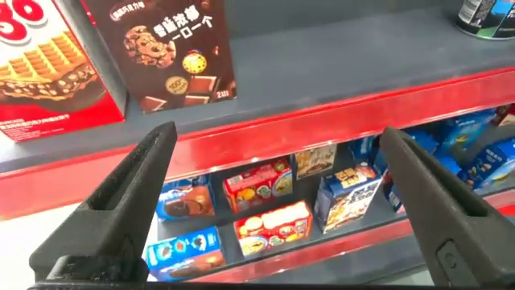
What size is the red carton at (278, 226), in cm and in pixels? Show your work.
Physical span: about 14.6 cm
Opposite edges: (238, 239), (312, 217)
Span in pixels = sqrt((312 - 238)^2 + (239 - 217)^2) = 77 px
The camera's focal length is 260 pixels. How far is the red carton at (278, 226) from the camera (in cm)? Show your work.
Depth = focal length * physical span / span in pixels = 260 * 14.6 / 77 = 49.3 cm
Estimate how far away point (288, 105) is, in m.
0.235
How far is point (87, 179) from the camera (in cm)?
22.0
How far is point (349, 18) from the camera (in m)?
0.338
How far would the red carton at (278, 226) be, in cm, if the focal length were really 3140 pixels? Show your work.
Depth = focal length * physical span / span in pixels = 3140 * 14.6 / 77 = 595.4 cm
